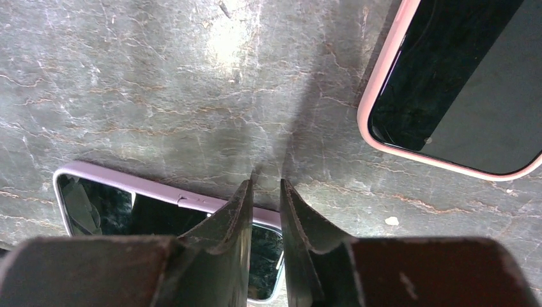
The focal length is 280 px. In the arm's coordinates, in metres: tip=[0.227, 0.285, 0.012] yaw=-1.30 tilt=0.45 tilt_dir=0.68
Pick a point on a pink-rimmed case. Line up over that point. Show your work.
Pink-rimmed case: pixel (460, 77)
Where the gripper would land: (267, 182)
Error right in the image ≈ 0.075 m
Error up in the image ≈ 0.062 m
Image right, in the arm's axes = (cos(yaw), sin(yaw)) = (cos(-1.30), sin(-1.30)) = (0.267, -0.964)
Image up, in the arm's axes = (-sin(yaw), cos(yaw)) = (0.964, 0.267)
Move = error right * image right + error up * image up = 0.075 * (0.267, -0.964) + 0.062 * (0.964, 0.267) = (0.080, -0.056) m
Target = tip + move = (0.227, 0.285) + (0.080, -0.056) = (0.307, 0.229) m
Length of the move = sqrt(0.080^2 + (-0.056)^2) = 0.098 m
Lined up already (within 0.02 m)? 0.098 >= 0.02, so no
